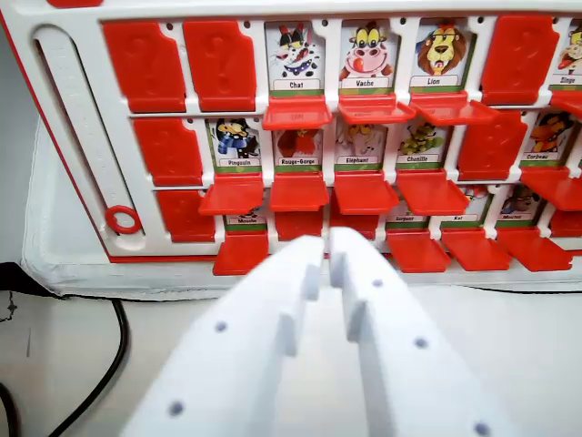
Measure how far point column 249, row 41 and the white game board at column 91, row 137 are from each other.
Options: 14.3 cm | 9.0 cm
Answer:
9.0 cm
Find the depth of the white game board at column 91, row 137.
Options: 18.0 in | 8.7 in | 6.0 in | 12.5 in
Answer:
6.0 in
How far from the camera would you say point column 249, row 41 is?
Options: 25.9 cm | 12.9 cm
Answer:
12.9 cm
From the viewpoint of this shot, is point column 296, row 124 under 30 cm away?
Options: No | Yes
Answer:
Yes
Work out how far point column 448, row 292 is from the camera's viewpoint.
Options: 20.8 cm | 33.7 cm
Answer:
20.8 cm
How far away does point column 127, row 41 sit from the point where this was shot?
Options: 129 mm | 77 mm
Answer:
129 mm
